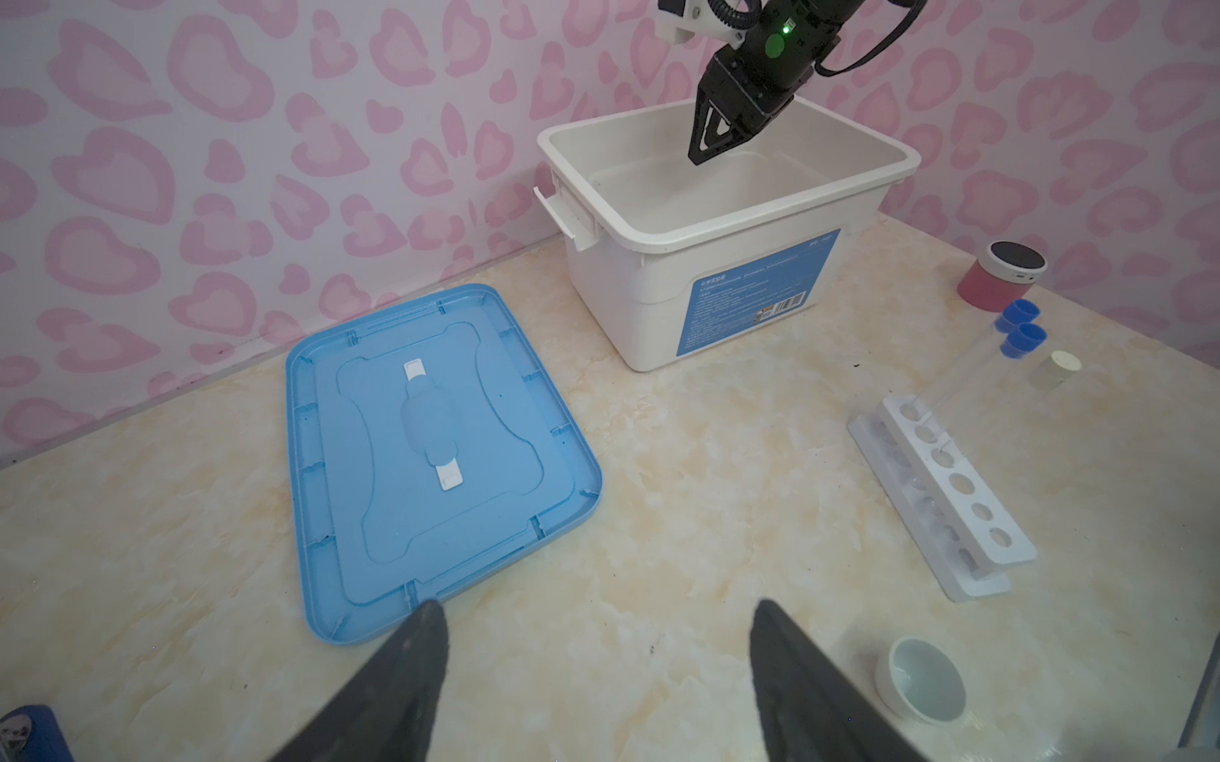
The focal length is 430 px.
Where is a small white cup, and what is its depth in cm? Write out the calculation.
Position in the image: (921, 686)
Opposite edges: (897, 713), (948, 656)
Span in pixels = √((948 − 897)² + (713 − 656)²) = 76 px
Actual span ≈ 4.8 cm
Depth = focal length × actual span ÷ span in pixels = 430 × 4.8 ÷ 76 = 27.2 cm
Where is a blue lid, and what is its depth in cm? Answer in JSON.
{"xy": [442, 464], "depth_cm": 39.7}
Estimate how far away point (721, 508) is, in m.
0.374
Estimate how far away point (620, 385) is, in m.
0.463
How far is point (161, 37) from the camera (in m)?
0.344
